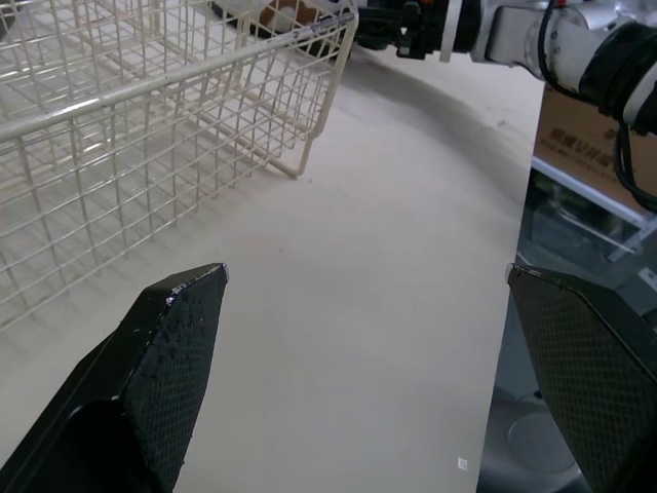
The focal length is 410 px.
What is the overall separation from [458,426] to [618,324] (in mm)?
141

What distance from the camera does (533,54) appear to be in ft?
1.087

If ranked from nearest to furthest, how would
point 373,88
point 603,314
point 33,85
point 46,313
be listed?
1. point 603,314
2. point 46,313
3. point 33,85
4. point 373,88

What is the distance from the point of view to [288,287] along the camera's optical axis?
21.0 centimetres

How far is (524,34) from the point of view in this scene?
1.087 ft

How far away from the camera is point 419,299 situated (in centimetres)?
23.0

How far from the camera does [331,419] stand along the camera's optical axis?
6.77 inches

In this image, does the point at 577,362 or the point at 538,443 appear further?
the point at 538,443

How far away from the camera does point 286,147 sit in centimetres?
27.2

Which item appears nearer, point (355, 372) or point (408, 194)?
point (355, 372)

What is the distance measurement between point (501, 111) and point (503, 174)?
0.409 feet

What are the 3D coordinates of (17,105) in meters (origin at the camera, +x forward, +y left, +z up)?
(0.230, 0.180, 0.083)

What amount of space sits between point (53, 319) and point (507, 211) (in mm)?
302

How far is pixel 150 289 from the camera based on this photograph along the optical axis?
0.249ft

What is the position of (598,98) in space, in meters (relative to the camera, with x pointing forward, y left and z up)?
(0.305, -0.205, 0.115)

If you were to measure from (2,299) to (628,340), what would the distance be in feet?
0.690

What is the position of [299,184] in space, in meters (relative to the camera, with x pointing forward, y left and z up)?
(0.264, 0.020, 0.042)

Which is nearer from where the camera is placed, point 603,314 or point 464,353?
point 603,314

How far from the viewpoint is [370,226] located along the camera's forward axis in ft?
0.846

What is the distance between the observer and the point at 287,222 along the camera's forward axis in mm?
240

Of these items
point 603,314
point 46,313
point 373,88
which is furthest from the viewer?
point 373,88

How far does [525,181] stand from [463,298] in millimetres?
174

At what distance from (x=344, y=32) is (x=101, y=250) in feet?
0.536
